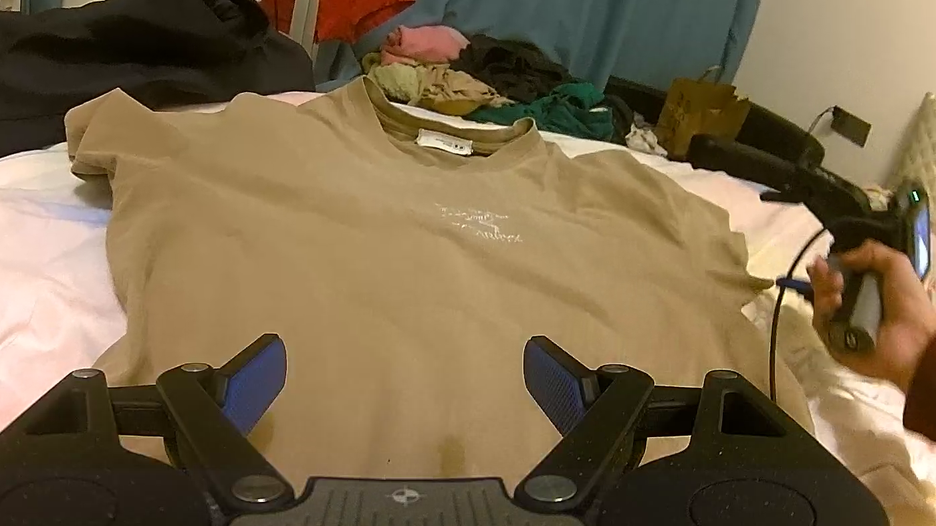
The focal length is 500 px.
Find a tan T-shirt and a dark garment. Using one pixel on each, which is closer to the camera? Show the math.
Tan T-shirt: pixel (403, 269), depth ≈ 30.3 cm
Dark garment: pixel (519, 70), depth ≈ 132.8 cm
Comparison: 30.3 < 132.8
Closer: tan T-shirt
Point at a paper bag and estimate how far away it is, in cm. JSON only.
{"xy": [700, 106], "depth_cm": 142.1}
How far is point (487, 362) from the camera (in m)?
0.257
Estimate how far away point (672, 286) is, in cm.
36.6
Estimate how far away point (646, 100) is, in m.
1.646
